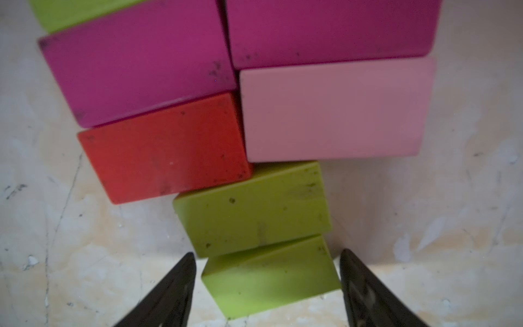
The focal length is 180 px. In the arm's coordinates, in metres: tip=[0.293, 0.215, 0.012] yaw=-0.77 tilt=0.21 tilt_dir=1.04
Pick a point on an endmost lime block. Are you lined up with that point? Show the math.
Endmost lime block: at (269, 278)
Where the gripper would land: (263, 266)
Error right in the image ≈ 0.004 m
Error up in the image ≈ 0.003 m
Image right, in the arm's axes = (cos(yaw), sin(yaw)) = (cos(-0.77), sin(-0.77)) = (0.718, -0.696)
Image up, in the arm's axes = (-sin(yaw), cos(yaw)) = (0.696, 0.718)
Move = error right · image right + error up · image up = 0.004 · (0.718, -0.696) + 0.003 · (0.696, 0.718) = (0.005, -0.001) m
Target = tip + move = (0.293, 0.215) + (0.005, -0.001) = (0.298, 0.214) m
Distance to move = √(0.005² + (-0.001)²) = 0.005 m
Lined up (within 0.02 m)? 0.005 < 0.02, so yes
